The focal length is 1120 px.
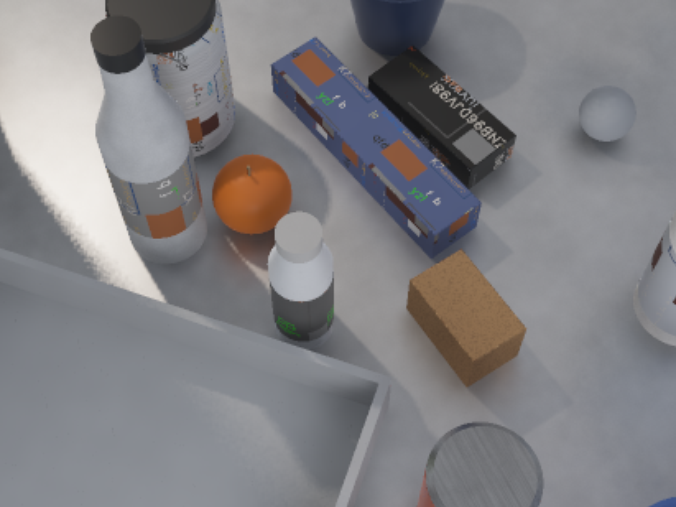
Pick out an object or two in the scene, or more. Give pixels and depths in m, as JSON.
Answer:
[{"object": "box", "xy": [464, 318], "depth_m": 0.762}, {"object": "bin", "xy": [94, 465], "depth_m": 0.759}, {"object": "bottle", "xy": [145, 148], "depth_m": 0.706}]

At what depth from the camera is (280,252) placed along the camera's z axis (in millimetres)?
697

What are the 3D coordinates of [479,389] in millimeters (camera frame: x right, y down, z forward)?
(99, 95, 788)

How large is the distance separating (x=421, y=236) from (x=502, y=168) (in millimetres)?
98

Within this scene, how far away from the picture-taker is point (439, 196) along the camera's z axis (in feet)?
2.686

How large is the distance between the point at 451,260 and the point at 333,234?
0.107 m

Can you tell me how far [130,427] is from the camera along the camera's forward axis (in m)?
0.771

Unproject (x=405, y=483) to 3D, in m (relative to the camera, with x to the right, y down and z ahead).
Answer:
(0.045, 0.154, 0.757)

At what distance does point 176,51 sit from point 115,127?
3.78 inches

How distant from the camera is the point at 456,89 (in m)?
0.871

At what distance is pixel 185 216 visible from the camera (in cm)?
78.9

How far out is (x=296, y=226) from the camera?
0.696 meters

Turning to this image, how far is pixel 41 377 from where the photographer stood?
788 mm

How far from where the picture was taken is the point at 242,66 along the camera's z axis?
0.922 metres
